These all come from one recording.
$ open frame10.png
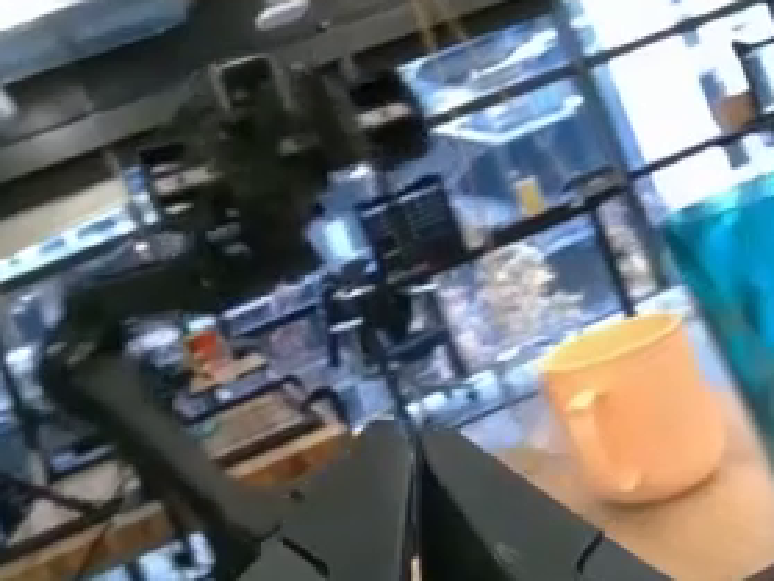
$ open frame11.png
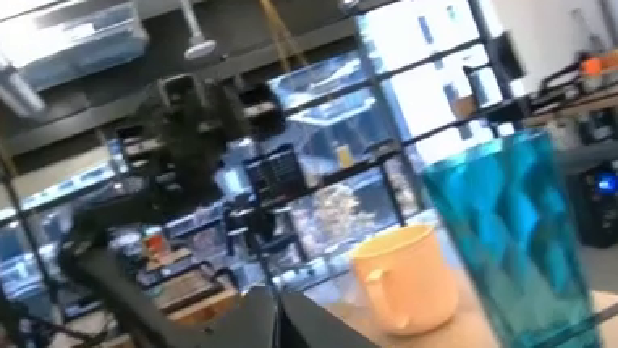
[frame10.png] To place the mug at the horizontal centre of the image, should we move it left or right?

Left

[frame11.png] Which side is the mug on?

Right

